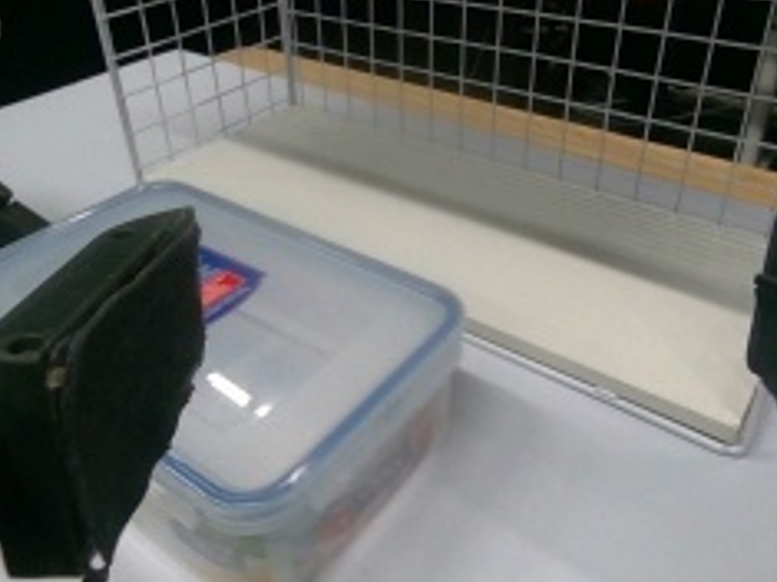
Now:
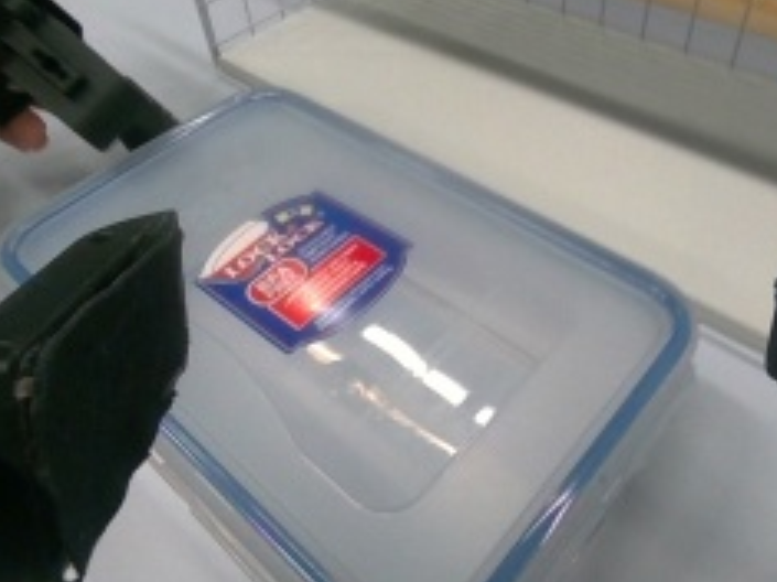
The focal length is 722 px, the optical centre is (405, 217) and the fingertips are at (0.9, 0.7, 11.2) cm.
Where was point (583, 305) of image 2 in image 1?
[379, 309]
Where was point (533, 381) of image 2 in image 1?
[325, 367]
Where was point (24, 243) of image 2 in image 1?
out of view
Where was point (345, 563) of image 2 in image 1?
[204, 465]
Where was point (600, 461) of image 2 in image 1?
[372, 407]
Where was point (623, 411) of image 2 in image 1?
[395, 375]
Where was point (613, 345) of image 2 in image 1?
[397, 334]
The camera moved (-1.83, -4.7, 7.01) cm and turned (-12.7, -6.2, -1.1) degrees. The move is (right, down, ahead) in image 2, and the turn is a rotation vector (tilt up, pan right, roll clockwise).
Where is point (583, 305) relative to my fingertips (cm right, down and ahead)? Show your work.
Same point in image 1: (379, 309)
Lens distortion: small
Without the rotation = (379, 309) rotated by (12.7, 6.2, 1.1) degrees = (457, 148)
Shift in y = 148 - 305 = -157 px
Pixels from centre = 148 - 217 = -69 px
Depth = (focal length * move down - pixels from centre * move ahead) / shift = (722 * (-4.7) - (-69) * 7.01) / (-157) = (-3393.4 - (-483.69)) / (-157) = -2909.71 / (-157) = 18.5 cm
Right of the camera = (x - centre x) * depth / focal length = (583 - 405) * 18.5 / 722 = 4.6 cm
Down from the camera = (y - centre y) * depth / focal length = (305 - 217) * 18.5 / 722 = 2.3 cm
Offset = (right, down, depth) - fingertips = (4.6, 2.3, 18.5) - (0.9, 0.7, 11.2) = (3.7, 1.6, 7.3) cm
If I closed now, would that point be between the fingertips? no
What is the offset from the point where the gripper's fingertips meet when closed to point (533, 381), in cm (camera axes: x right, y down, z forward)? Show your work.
Same point in image 1: (325, 367)
Lens distortion: small
Without the rotation = (325, 367) rotated by (12.7, 6.2, 1.1) degrees = (403, 204)
Shift in y = 204 - 381 = -177 px
Pixels from centre = 204 - 217 = -13 px
Depth = (focal length * move down - pixels from centre * move ahead) / shift = (722 * (-4.7) - (-13) * 7.01) / (-177) = (-3393.4 - (-91.13)) / (-177) = -3302.27 / (-177) = 18.7 cm
Right of the camera = (x - centre x) * depth / focal length = (533 - 405) * 18.7 / 722 = 3.3 cm
Down from the camera = (y - centre y) * depth / focal length = (381 - 217) * 18.7 / 722 = 4.2 cm
Offset = (right, down, depth) - fingertips = (3.3, 4.2, 18.7) - (0.9, 0.7, 11.2) = (2.4, 3.5, 7.5) cm
If I closed now, would that point be between the fingertips? no
